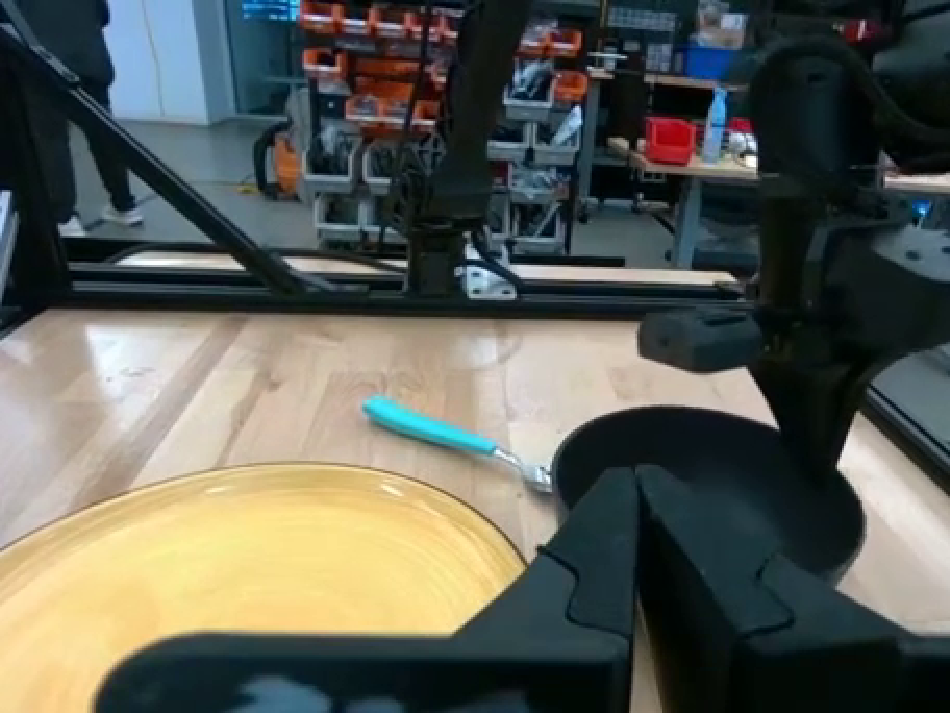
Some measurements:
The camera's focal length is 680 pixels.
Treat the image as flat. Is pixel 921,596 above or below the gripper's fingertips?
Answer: Pixel 921,596 appears below the gripper's fingertips in the image.
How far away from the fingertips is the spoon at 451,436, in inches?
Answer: 14.3 inches away.
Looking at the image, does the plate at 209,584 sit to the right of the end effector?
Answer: nope
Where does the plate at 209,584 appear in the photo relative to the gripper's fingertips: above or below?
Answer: The plate at 209,584 appears below the gripper's fingertips in the photo.
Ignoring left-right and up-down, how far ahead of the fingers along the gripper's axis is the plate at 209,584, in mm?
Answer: 179 millimetres ahead.
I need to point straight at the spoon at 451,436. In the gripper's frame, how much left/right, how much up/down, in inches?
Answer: Move 3.6 inches to the left and 5.6 inches down.
